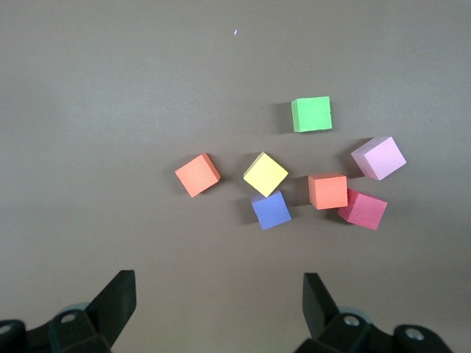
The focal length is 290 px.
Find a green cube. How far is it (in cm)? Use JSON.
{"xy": [311, 112], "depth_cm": 52.1}
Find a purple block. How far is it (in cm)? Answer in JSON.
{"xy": [380, 157], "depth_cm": 53.0}
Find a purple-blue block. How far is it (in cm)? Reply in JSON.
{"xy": [270, 209], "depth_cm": 55.2}
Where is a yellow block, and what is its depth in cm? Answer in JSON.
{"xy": [266, 174], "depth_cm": 54.1}
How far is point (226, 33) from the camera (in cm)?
55.7
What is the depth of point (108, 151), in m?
0.594
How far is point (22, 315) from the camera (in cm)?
65.5
